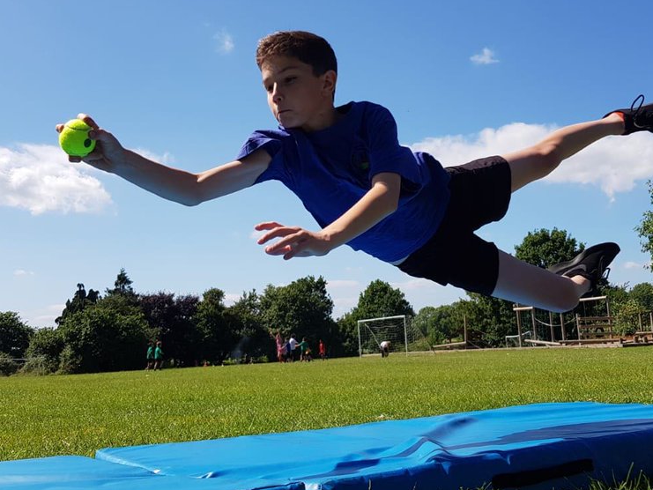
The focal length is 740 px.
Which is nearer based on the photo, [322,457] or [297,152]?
[322,457]

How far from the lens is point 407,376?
1507 centimetres

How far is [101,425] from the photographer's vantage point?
8.25 m

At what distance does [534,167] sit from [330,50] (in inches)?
62.9

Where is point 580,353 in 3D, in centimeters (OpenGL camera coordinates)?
(845, -362, -2428)

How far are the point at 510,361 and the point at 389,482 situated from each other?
59.8 feet

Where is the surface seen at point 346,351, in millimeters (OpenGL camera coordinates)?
(2034, -10292, -72357)

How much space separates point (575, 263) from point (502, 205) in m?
0.87

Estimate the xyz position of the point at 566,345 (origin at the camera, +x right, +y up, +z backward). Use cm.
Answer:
(1304, -548, -3969)

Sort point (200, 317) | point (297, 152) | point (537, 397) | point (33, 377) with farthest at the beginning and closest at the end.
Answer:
point (200, 317), point (33, 377), point (537, 397), point (297, 152)

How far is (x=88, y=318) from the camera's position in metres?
40.0

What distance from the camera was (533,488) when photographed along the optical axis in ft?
9.61

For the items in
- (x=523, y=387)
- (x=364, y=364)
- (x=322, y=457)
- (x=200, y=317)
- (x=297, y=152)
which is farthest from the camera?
(x=200, y=317)

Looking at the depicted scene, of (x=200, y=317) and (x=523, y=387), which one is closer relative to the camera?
(x=523, y=387)

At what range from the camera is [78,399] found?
13.0 metres

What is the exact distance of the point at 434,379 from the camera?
44.0 ft

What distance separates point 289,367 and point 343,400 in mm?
18444

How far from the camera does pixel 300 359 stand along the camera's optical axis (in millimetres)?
47942

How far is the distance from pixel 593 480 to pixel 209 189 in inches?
90.7

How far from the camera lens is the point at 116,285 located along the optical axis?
6773cm

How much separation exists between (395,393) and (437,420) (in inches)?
246

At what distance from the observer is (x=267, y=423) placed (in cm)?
730
